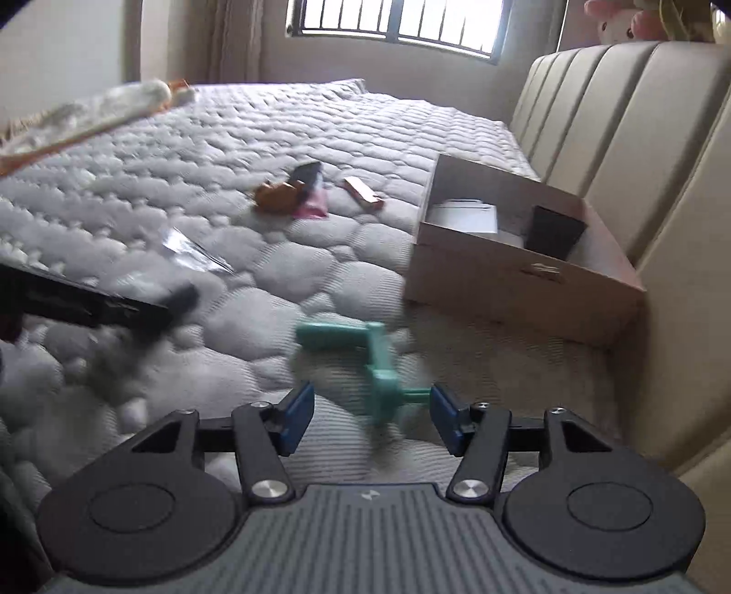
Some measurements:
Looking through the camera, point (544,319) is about 0.25 m away.
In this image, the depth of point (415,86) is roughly 1.79 m.
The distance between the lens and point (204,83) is 1.86 m.
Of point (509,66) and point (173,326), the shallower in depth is point (173,326).
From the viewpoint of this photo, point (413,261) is 0.25 m away.
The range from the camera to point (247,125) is 0.62 m.
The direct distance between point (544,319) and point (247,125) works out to 0.68 m.
